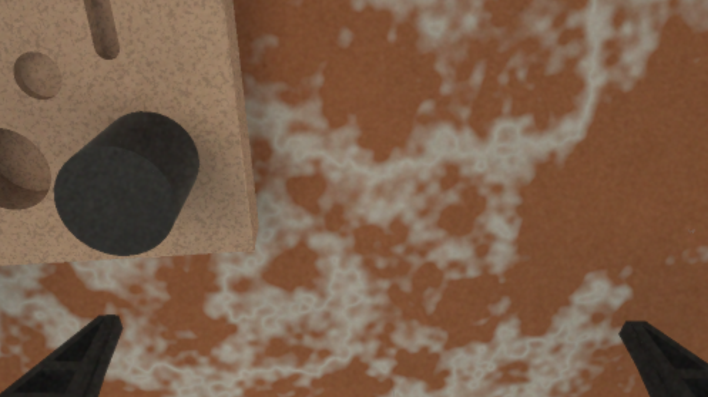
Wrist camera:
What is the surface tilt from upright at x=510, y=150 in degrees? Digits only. 90
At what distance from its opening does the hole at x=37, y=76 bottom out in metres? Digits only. 0.005
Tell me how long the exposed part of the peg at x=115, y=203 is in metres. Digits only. 0.038
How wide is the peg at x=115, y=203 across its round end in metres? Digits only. 0.035
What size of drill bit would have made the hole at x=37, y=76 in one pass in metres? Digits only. 0.016
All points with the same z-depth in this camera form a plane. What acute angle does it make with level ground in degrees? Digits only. 24
